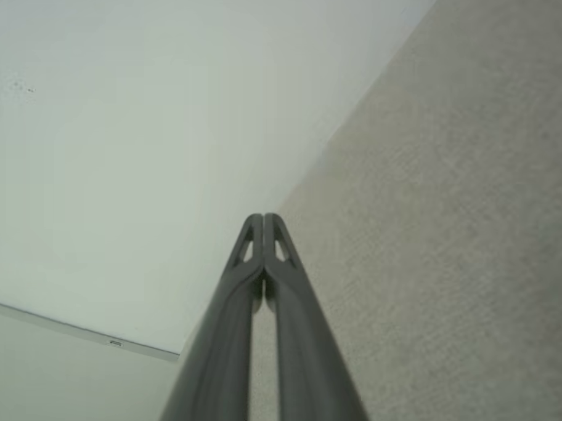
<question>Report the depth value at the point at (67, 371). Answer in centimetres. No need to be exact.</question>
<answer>90 cm</answer>
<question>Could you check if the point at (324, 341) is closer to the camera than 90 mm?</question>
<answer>Yes</answer>
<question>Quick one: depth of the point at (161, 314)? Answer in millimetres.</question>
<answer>938 mm</answer>
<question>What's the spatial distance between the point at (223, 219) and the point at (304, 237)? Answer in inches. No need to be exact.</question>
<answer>16 in</answer>
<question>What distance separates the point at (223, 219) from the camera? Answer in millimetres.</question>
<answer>712 mm</answer>
